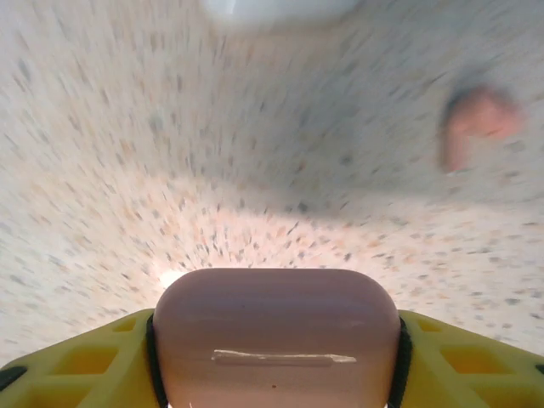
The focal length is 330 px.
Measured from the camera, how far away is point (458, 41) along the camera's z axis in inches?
4.70

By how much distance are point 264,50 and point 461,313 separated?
138mm

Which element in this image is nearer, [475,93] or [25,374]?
[25,374]

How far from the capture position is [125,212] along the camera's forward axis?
0.507ft

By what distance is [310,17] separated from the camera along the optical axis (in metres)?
0.124

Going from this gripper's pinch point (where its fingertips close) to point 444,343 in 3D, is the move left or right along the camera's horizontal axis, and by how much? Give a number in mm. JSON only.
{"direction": "right", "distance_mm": 35}

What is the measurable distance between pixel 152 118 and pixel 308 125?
2.63 inches

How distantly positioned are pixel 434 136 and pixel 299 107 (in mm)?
54

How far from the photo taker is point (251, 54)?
0.428 ft

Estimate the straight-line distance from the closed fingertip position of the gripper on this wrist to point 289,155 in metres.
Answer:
0.072

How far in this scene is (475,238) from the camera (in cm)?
13.5

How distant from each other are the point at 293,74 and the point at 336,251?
0.247 ft

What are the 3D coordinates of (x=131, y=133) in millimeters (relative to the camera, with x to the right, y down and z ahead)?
(-62, -32, 145)

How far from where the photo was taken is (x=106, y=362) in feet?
0.222

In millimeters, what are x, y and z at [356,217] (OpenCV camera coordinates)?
(35, 4, 140)

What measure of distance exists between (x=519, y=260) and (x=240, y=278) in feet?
0.405

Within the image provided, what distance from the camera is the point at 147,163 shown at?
14.7cm

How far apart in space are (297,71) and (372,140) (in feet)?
0.132

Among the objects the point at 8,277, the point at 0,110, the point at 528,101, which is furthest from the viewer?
the point at 8,277

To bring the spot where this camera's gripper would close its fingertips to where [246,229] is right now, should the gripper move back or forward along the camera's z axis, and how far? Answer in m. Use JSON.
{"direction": "forward", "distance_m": 0.055}

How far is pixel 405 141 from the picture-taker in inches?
5.12

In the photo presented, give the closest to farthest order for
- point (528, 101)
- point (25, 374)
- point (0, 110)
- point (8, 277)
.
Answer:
point (25, 374) < point (528, 101) < point (0, 110) < point (8, 277)

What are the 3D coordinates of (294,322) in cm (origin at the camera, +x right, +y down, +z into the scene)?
(0.4, 2.3, 6.8)

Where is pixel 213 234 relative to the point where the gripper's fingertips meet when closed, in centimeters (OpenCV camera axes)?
(-2.8, -2.3, 5.8)

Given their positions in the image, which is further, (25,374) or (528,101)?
(528,101)

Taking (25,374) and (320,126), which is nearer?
(25,374)

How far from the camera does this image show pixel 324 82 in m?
0.129
